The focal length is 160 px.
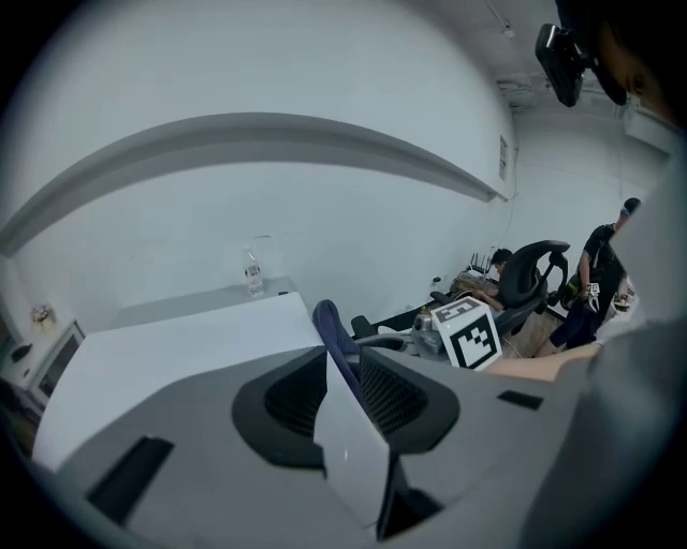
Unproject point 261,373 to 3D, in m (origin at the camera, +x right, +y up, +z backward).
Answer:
(-0.041, -0.051, -0.068)

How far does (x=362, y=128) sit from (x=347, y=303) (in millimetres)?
1025

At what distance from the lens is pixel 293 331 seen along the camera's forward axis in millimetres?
187

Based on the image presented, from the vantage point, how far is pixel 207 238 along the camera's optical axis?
0.591 metres

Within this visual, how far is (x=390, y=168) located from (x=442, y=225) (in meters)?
0.774

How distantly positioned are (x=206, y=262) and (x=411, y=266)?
1.380 m

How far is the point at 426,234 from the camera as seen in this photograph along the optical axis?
1.220m

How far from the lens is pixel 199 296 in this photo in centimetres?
63.0

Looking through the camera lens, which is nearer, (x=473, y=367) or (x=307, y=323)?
(x=473, y=367)

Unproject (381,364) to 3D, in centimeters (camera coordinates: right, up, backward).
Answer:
(2.3, -5.5, -8.8)

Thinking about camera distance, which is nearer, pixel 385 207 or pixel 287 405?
pixel 287 405

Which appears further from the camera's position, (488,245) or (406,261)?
(488,245)

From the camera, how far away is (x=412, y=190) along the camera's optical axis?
979 millimetres

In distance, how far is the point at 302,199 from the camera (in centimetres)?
72.1

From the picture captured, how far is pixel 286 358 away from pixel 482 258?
3026 millimetres

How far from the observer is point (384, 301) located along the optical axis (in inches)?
51.94

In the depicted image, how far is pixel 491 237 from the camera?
2.038 metres

